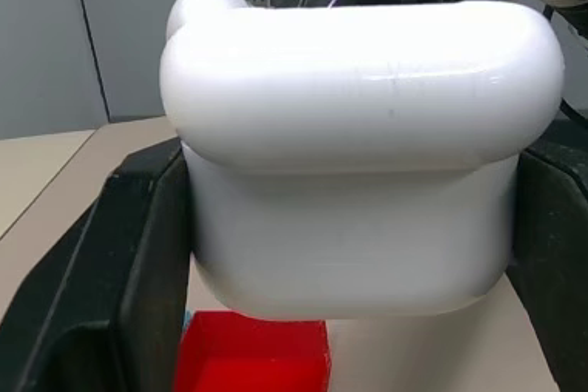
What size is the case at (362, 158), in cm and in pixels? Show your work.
True span ≈ 4.6 cm
Opposite edges: (183, 145), (514, 170)
Span in pixels = √((514 - 183)² + (170 - 145)²) = 332 px
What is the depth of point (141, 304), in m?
0.07
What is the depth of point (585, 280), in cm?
7.0
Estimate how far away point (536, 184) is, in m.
0.08
